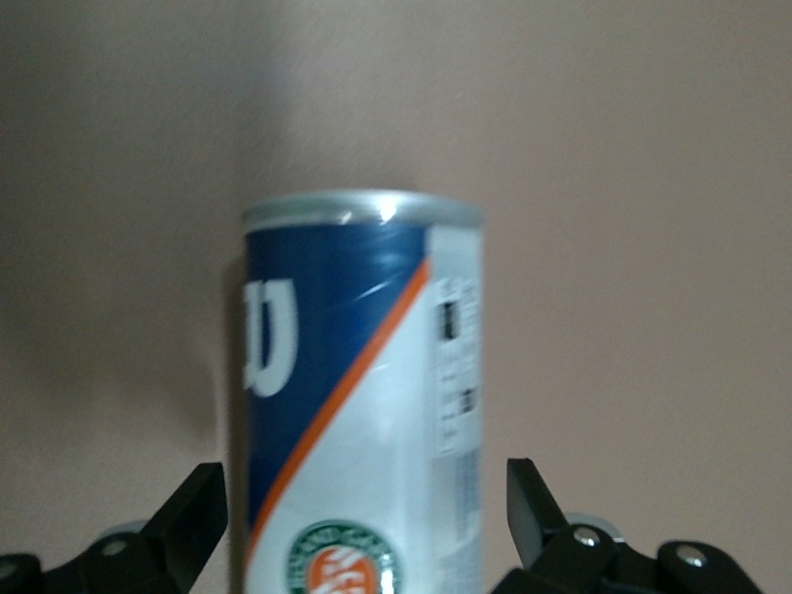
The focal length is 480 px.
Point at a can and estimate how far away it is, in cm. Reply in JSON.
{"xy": [360, 395], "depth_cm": 13.2}
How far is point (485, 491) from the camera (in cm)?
21.2
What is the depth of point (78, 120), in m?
0.165
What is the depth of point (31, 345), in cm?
16.1
